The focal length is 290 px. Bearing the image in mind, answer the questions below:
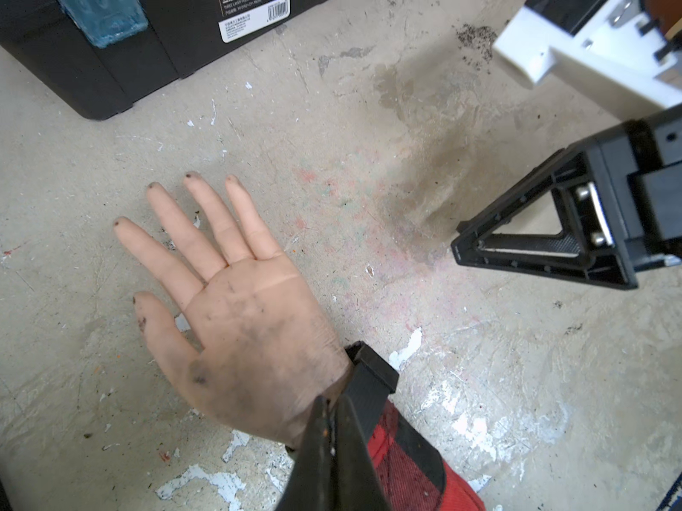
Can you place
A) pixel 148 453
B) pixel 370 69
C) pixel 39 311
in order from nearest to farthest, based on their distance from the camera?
1. pixel 148 453
2. pixel 39 311
3. pixel 370 69

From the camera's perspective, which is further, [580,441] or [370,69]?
[370,69]

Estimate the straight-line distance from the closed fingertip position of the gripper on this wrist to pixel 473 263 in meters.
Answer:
0.124

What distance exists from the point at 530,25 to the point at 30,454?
403 millimetres

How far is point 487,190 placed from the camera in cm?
28.1

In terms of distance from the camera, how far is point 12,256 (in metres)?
0.237

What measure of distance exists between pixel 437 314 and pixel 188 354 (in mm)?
187

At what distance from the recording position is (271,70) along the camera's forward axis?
311mm

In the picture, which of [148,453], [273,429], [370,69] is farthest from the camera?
[370,69]

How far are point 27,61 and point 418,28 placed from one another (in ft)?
1.227

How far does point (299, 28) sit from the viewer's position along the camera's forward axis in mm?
331

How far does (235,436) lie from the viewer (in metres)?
0.210

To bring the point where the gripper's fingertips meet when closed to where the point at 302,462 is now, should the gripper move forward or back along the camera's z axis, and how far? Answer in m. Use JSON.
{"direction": "back", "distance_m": 0.028}

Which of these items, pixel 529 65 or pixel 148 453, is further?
pixel 148 453

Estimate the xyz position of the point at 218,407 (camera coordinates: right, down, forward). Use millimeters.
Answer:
(-61, 70, 142)

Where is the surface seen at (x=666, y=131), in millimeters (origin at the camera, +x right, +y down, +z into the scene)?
(124, -44, 111)

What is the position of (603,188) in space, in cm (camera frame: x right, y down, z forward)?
(11.5, -2.8, 12.8)

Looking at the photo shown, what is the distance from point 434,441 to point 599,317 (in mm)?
175

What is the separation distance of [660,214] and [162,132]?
14.17 inches

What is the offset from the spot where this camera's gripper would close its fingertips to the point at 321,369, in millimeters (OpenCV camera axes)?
(-9, 9, 63)

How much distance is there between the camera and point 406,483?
0.144m

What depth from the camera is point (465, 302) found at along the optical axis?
24.8 centimetres

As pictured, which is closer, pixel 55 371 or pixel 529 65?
pixel 529 65

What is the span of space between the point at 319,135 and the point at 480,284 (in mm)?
201

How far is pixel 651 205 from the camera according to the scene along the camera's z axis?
11.7 centimetres

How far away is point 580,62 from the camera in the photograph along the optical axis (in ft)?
0.460

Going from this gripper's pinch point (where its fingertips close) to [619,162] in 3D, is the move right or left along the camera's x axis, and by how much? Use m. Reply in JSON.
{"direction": "right", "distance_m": 0.122}
